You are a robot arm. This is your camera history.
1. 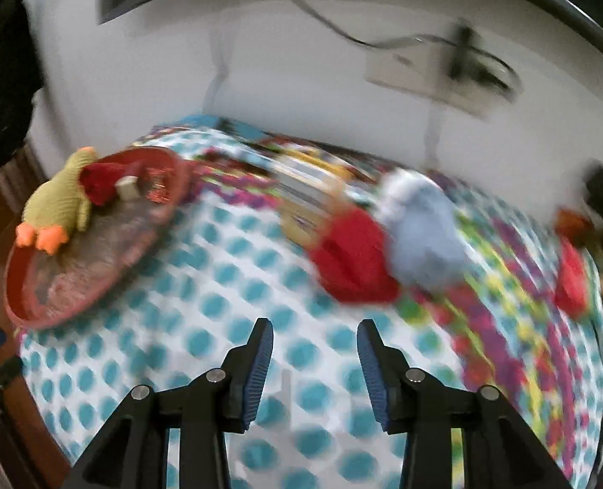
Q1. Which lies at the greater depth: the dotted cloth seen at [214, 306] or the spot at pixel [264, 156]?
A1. The spot at pixel [264, 156].

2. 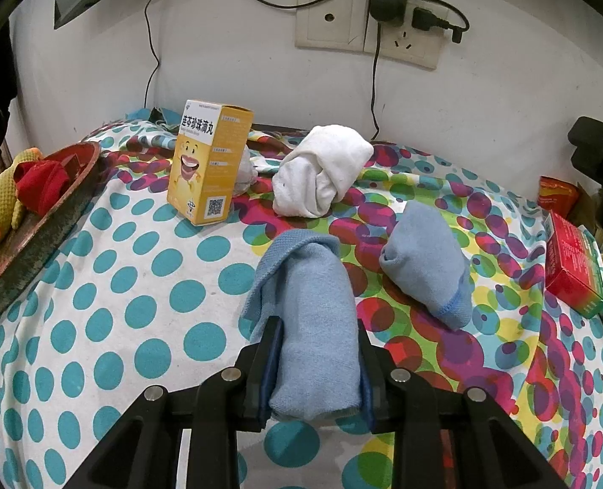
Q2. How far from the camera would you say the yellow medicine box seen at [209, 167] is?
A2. 16.1 cm.

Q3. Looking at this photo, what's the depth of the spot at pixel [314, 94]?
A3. 29.9 cm.

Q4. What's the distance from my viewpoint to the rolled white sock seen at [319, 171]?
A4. 18.1 cm.

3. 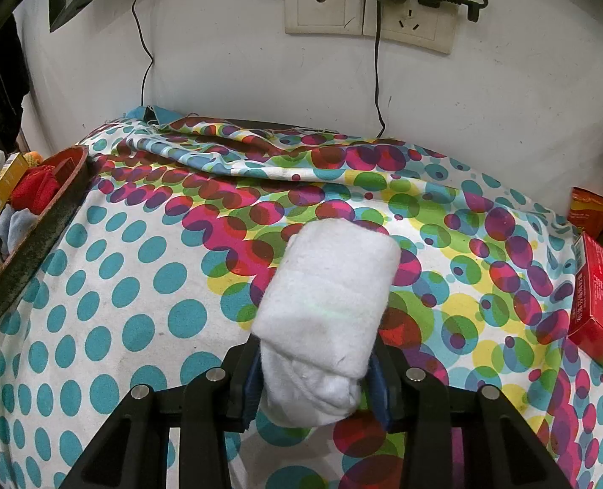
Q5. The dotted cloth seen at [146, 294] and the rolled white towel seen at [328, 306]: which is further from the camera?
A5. The dotted cloth.

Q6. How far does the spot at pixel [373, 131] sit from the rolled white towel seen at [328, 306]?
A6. 24.6 cm.

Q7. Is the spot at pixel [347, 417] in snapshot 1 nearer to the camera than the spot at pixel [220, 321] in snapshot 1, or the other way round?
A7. The spot at pixel [347, 417] in snapshot 1.

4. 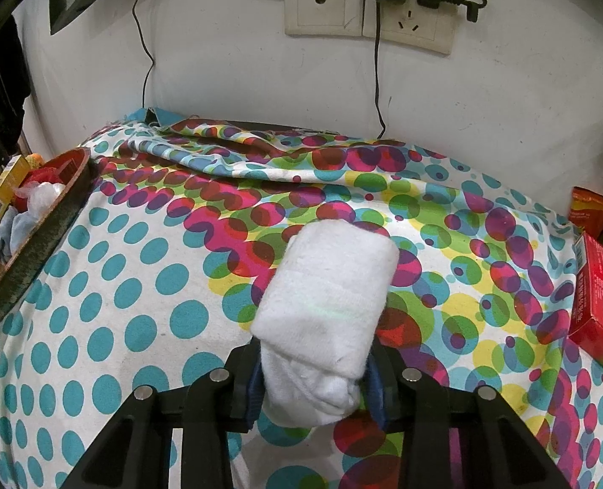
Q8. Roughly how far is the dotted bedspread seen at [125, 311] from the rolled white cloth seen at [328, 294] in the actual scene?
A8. 13.8 cm.

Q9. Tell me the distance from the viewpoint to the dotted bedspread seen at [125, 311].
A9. 13.7 cm.

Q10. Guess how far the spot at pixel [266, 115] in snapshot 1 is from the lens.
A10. 41.5 cm.

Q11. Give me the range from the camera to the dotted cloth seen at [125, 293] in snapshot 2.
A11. 14.8 cm.

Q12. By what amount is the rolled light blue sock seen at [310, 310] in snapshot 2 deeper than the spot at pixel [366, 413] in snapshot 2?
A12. 2.9 cm.

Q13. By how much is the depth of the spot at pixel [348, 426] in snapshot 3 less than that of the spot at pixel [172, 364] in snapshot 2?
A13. 2.4 cm.

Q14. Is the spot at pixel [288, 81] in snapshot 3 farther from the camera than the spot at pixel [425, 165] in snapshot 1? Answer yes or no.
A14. No.

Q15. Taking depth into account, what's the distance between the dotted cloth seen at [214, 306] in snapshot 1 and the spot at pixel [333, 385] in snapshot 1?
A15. 11.8 cm.

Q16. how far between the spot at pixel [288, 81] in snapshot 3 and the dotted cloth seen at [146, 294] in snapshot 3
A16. 26.6 cm.

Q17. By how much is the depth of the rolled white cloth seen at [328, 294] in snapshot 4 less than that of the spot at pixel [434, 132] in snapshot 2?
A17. 19.1 cm.

